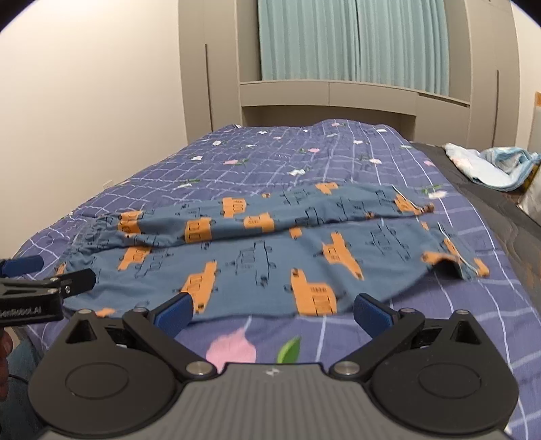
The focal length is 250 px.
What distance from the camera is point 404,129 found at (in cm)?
168.4

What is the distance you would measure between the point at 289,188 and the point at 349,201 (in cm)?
16.9

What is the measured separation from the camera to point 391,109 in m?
1.545

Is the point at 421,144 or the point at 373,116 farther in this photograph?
the point at 373,116

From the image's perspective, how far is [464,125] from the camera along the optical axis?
4.540 ft

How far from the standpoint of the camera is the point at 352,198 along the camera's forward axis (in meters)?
0.435

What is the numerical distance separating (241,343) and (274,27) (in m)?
2.561

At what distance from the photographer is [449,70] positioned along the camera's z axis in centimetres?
149.9

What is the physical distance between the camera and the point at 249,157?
785 millimetres

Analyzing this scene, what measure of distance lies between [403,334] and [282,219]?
0.310 meters

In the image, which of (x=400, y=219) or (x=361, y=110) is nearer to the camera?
(x=400, y=219)

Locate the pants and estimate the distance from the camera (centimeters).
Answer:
[271,257], 31.0 centimeters

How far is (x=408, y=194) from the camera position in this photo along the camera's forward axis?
47.3 centimetres

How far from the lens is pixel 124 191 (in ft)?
1.912

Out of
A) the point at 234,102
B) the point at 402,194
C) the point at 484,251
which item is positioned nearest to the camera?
the point at 484,251

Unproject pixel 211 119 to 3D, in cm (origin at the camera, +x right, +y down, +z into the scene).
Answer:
(-52.8, -98.9, 194.4)

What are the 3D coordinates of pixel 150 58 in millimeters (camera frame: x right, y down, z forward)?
(-941, -1355, 1387)

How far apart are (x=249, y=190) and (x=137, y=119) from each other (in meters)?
1.503
